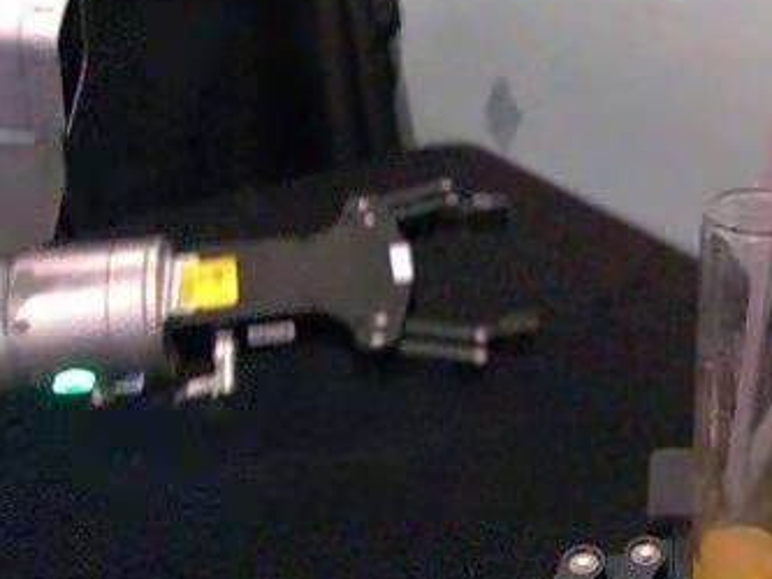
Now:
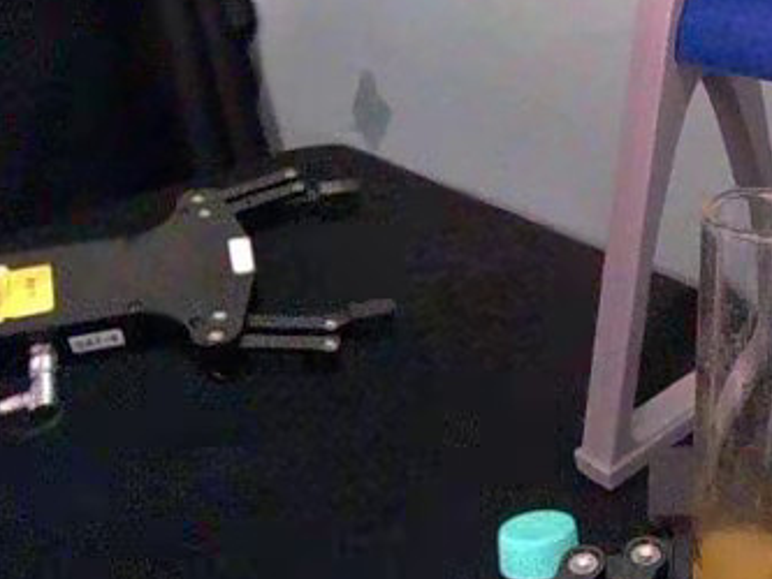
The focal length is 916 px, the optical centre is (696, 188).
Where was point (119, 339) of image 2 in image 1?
[291, 334]
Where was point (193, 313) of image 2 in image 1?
[358, 316]
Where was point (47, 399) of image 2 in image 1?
[228, 385]
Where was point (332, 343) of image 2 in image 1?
[482, 355]
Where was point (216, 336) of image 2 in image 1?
[378, 339]
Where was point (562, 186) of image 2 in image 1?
[684, 204]
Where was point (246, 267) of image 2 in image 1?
[405, 274]
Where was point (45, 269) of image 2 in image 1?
[230, 263]
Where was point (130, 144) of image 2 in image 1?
[277, 130]
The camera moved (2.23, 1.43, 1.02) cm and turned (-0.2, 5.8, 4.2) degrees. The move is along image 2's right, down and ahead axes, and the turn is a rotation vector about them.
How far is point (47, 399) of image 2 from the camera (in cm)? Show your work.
Match in image 1: (228, 385)
Lens distortion: too large to triangulate
Depth ≈ 33.0 cm
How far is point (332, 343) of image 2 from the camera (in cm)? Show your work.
Match in image 1: (482, 355)
Lens distortion: small
Without the rotation = (482, 355) rotated by (0.2, -5.8, -4.2) degrees = (395, 376)
Parallax in x = 395 - 332 = 63 px
Pixels from centre = 395 - 696 = -301 px
Depth = (focal length * move right - pixels from centre * move ahead) / parallax = (916 * 2.23 - (-301) * 1.02) / 63 = (2042.68 - (-307.02)) / 63 = 2349.7 / 63 = 37.3 cm
